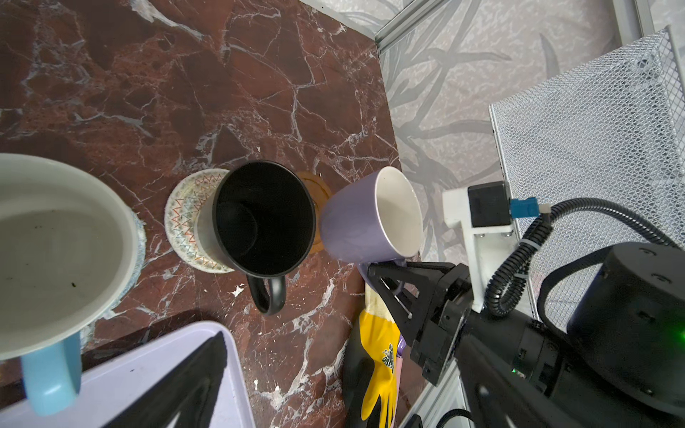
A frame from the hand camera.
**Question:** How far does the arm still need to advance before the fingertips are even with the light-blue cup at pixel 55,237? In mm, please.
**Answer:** 96

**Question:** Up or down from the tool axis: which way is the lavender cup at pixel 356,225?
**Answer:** down

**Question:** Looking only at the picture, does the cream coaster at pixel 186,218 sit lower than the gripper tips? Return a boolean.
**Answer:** false

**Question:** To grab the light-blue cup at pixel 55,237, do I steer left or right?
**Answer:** left

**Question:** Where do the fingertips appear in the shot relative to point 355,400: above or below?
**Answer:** above

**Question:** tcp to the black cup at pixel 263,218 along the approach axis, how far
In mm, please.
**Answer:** 181

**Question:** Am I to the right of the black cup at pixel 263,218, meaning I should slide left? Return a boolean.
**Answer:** true

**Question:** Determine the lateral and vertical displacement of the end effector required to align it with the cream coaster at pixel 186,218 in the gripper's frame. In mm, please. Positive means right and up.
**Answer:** -154, -25

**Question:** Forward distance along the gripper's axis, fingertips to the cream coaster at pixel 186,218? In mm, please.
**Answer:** 154

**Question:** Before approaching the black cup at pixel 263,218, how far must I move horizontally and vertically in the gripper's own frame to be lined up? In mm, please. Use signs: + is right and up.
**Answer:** -85, -40

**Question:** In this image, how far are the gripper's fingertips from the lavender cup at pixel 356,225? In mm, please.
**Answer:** 142

